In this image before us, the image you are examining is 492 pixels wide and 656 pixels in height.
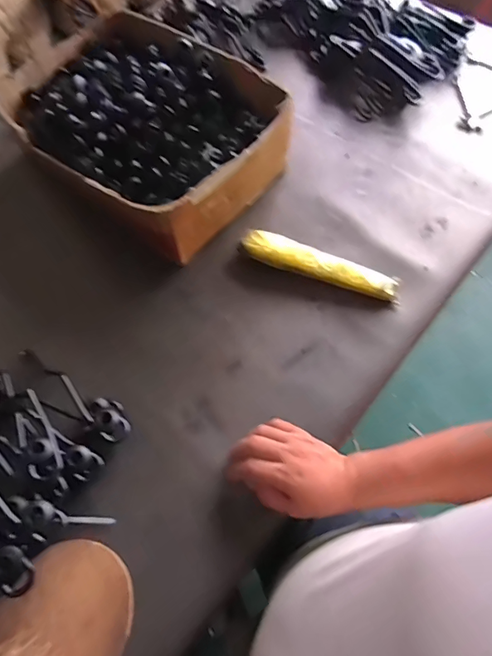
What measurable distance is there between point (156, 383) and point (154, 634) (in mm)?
278

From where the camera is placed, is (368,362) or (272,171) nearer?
(368,362)

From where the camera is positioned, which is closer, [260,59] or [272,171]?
[272,171]

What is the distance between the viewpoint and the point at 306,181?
2.318 feet

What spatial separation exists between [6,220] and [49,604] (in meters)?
0.577

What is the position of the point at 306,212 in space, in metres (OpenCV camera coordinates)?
(0.100, -0.194, 0.681)

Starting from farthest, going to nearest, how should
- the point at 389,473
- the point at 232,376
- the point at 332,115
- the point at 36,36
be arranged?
the point at 36,36, the point at 332,115, the point at 232,376, the point at 389,473

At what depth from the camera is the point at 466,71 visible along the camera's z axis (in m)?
0.848

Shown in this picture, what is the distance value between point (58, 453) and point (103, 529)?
0.101 metres

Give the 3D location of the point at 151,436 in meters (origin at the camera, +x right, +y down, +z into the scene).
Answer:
(-0.121, 0.138, 0.521)

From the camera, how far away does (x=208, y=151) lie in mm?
633

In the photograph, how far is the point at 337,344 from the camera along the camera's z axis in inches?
23.32

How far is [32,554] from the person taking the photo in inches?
16.81

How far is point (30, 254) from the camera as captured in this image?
676 mm

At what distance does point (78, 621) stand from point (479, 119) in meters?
1.010

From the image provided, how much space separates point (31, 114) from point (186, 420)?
53.1 cm

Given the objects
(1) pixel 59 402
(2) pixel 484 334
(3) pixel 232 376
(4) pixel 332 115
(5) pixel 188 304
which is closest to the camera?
(1) pixel 59 402

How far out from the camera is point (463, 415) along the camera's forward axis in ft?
4.061

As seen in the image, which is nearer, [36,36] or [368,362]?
[368,362]

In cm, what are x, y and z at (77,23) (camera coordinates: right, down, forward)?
(-71.9, -130.2, 167.7)

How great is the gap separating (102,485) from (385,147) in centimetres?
74.3

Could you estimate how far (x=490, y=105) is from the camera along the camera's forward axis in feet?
2.645

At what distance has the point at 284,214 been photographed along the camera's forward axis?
671 millimetres
